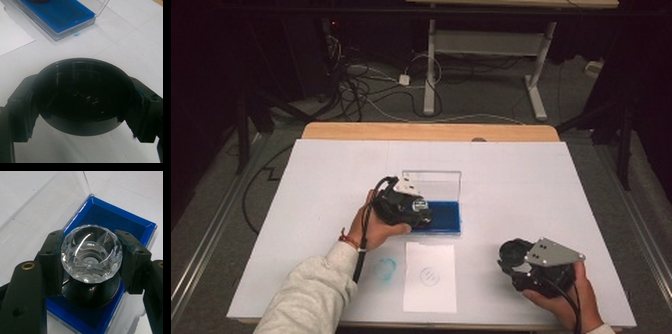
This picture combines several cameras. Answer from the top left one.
[INFO] excess range of the point at 115,154 relative to the round black cap at pixel 83,98: 39 mm.
[INFO] more distant: the point at 57,153 or the point at 2,66: The point at 2,66.
[INFO] depth at the point at 87,149: 138 mm.
[INFO] distance between the round black cap at pixel 83,98 and the point at 2,66: 109 mm.
